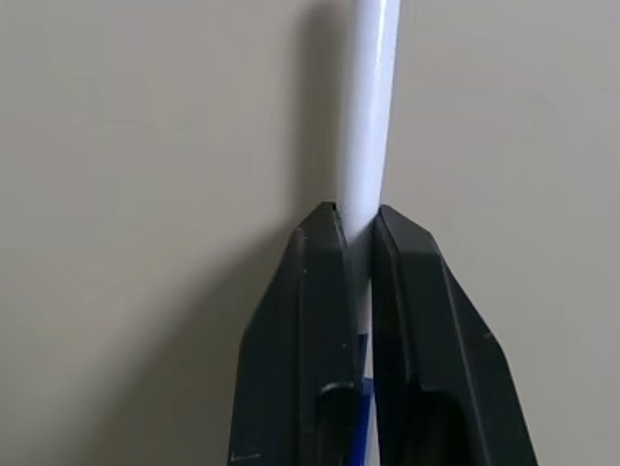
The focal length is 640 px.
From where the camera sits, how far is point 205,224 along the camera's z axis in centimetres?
13.1

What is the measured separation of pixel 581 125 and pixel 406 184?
1.57 inches

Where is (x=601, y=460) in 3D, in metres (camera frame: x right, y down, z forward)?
(0.062, 0.048, 0.139)

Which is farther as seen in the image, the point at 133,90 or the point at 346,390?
the point at 133,90

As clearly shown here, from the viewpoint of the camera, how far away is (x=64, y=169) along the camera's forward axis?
12.9cm

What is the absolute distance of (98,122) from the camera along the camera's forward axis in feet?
0.42

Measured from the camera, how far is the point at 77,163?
0.13m

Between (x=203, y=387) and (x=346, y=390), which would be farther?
(x=203, y=387)

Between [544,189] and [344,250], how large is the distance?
0.06 meters

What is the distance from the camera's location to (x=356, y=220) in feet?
0.38

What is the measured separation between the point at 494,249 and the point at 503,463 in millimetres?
69

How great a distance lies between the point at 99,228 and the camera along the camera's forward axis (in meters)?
0.13

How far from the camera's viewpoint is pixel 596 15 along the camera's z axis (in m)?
0.14

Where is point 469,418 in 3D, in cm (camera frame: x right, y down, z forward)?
(1.9, 2.1, 7.6)

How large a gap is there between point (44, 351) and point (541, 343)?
4.06 inches

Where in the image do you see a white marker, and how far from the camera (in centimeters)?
(370, 80), 11.0 centimeters

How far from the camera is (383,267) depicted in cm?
10.5
